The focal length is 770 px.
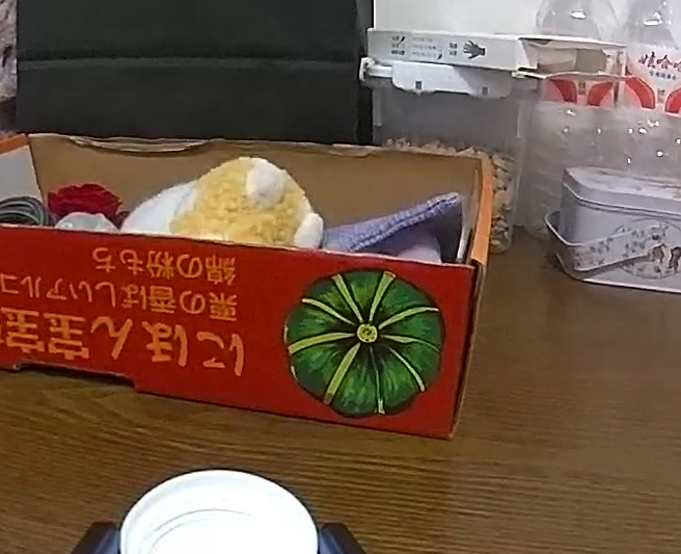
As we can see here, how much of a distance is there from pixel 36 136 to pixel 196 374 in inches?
12.14

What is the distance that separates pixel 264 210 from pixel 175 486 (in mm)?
201

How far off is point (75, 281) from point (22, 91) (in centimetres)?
29.6

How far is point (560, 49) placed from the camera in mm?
439

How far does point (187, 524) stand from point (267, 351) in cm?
15.1

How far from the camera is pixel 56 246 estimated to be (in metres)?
0.289

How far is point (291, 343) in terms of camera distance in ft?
0.935

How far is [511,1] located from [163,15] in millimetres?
262

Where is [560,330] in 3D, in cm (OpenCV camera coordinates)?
(11.7, 2.6, 40.0)

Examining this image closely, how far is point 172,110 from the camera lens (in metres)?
0.512

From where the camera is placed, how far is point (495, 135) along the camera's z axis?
0.496 meters

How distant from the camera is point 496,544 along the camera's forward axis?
23.1 cm

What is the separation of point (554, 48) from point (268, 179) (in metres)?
0.213

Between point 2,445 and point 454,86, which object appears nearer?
point 2,445

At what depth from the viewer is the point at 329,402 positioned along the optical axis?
29.1 cm

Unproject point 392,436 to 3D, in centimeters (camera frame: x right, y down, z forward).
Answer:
(2.1, 6.0, 28.9)

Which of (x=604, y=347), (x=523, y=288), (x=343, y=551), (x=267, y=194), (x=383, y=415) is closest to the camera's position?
(x=343, y=551)

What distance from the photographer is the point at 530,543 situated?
0.759ft

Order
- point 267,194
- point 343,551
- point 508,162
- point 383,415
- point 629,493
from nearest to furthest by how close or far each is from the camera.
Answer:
point 343,551, point 629,493, point 383,415, point 267,194, point 508,162

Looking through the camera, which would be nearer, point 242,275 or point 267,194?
point 242,275

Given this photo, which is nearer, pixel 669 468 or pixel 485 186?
pixel 669 468

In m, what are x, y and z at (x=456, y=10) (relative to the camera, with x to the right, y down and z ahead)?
(0.094, -0.206, 0.573)

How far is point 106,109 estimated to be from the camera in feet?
1.700
